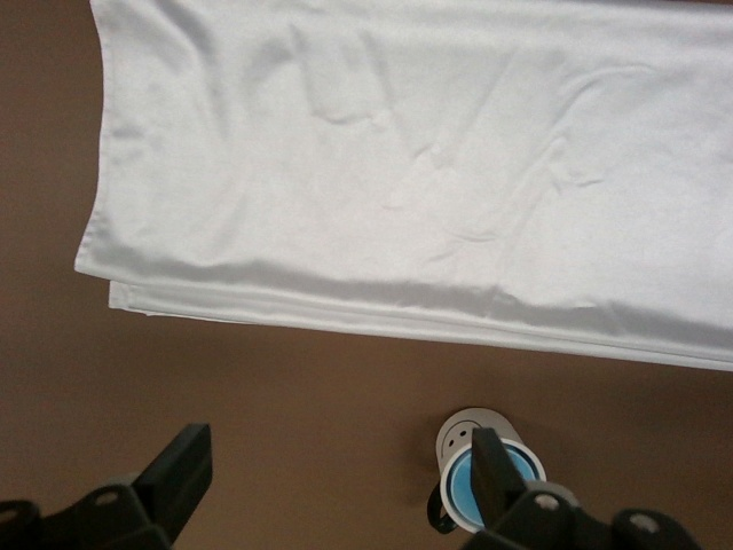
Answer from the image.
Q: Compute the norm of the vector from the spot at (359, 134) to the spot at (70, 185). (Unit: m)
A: 0.316
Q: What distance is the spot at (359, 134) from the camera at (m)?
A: 0.452
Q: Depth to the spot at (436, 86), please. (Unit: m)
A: 0.443
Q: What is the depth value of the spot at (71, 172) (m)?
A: 0.473
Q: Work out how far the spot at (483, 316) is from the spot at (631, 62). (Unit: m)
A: 0.288
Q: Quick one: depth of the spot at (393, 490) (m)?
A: 0.487
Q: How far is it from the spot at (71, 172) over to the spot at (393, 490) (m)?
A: 0.491
